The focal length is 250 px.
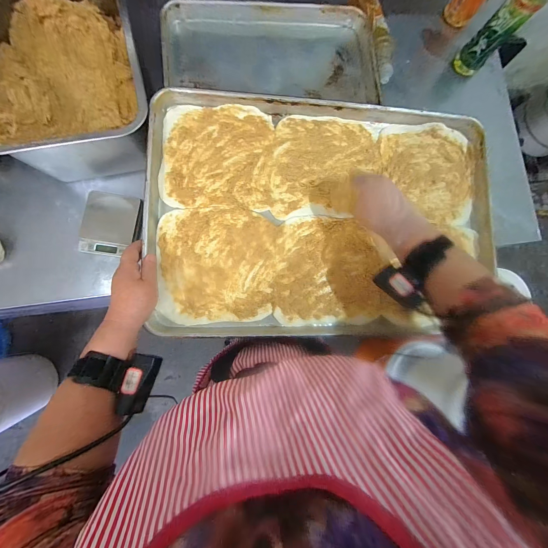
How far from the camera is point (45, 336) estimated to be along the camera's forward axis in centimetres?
130.4

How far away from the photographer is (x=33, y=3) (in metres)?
0.435

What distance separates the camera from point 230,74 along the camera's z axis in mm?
490

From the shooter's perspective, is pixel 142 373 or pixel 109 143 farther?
pixel 109 143

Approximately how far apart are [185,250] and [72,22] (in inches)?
18.88

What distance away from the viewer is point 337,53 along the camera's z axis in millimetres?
508

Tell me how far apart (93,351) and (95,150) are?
0.371 metres

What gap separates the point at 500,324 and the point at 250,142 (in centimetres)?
43.9

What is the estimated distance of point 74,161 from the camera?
464 millimetres

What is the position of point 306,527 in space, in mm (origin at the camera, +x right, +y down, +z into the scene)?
(20, 153, 150)

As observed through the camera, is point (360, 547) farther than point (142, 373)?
No

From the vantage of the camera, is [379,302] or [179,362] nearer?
[379,302]

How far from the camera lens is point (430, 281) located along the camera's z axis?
329 millimetres

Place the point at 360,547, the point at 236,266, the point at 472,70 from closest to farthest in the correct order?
the point at 360,547, the point at 236,266, the point at 472,70

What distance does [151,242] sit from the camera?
15.50 inches

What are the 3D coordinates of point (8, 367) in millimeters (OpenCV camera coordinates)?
(-1258, 443, 1176)

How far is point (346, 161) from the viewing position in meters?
0.461

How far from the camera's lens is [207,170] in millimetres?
426

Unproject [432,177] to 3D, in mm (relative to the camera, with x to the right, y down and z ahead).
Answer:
(301, -183, 473)

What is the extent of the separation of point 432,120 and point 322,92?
21.9 centimetres

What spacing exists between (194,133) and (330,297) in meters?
0.368

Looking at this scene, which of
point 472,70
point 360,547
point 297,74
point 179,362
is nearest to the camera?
point 360,547

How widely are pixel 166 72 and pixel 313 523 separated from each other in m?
0.642
